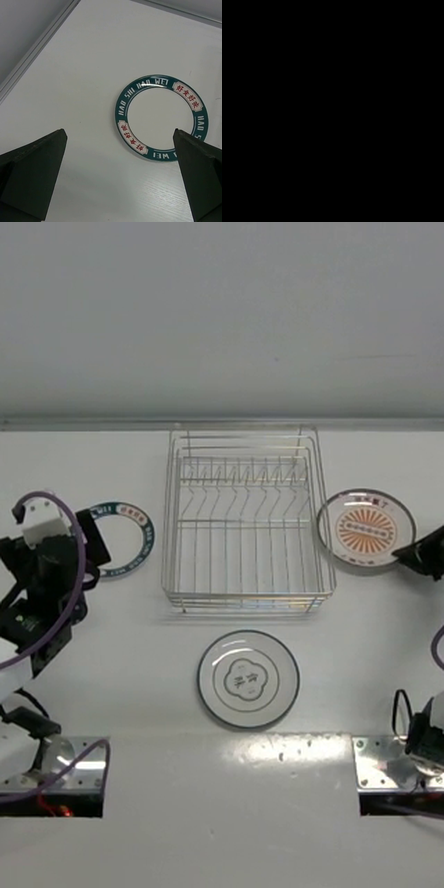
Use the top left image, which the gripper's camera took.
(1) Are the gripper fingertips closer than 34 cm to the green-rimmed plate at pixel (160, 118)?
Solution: yes
